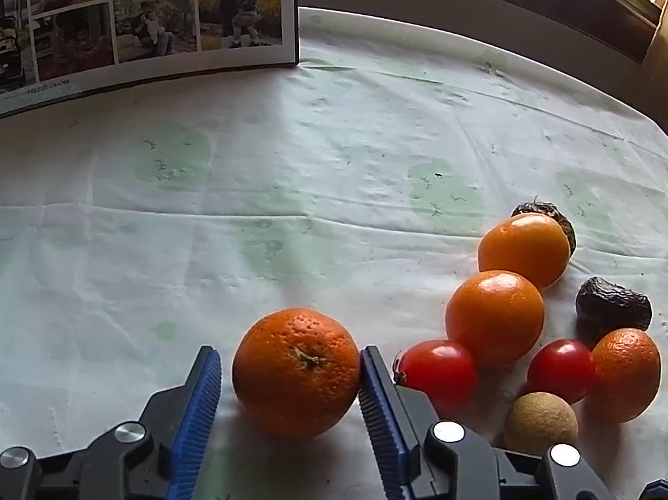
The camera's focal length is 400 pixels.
To get the clipped photo calendar at (79,10) sharp after focusing on the orange at (295,366), would the focus have to move closer in?
No.
Two claims: the clipped photo calendar at (79,10) is to the left of the orange at (295,366), or the clipped photo calendar at (79,10) is to the right of the orange at (295,366), from the camera's view. Which direction appears in the false claim: left or right?
Right.
If the camera panned right, would the clipped photo calendar at (79,10)'s distance from the centre of the view grow?
Yes.
Taking image rows numbered from the bottom, is the row of the clipped photo calendar at (79,10) minus the row of the orange at (295,366) positive or negative?
Positive.
